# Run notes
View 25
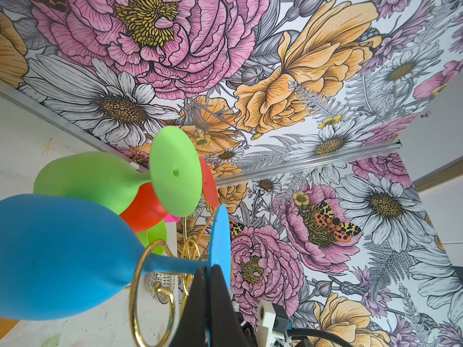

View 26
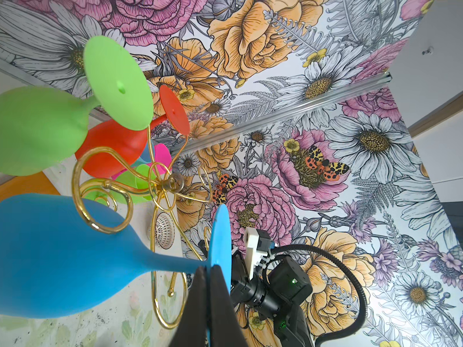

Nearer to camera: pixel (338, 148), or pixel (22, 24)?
pixel (22, 24)

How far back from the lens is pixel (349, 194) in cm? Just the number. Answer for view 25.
84.0

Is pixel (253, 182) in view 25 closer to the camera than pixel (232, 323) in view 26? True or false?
false

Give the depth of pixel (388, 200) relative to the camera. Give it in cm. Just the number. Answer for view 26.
76.8

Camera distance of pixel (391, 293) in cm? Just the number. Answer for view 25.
72.8

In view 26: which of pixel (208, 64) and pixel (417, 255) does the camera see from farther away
pixel (417, 255)

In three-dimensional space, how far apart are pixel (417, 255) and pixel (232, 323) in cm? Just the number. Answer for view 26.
92.0

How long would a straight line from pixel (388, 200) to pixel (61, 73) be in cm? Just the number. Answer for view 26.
106.5

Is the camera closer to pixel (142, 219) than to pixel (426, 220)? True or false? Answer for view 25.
true

